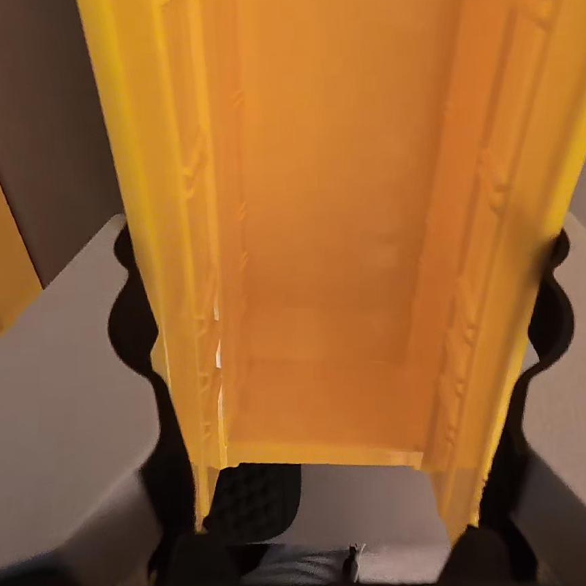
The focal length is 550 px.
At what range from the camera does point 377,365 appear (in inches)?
10.66

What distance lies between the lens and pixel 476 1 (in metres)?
0.162

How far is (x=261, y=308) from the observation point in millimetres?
263

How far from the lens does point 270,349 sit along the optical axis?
26.9cm

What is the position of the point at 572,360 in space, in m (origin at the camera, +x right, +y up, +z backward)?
(0.043, -0.010, -0.081)

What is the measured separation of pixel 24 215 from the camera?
0.987ft

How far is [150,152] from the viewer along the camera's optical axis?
0.121 metres

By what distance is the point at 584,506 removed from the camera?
6.3 cm

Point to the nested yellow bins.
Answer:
(366, 17)

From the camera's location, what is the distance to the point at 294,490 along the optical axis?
1.372 feet
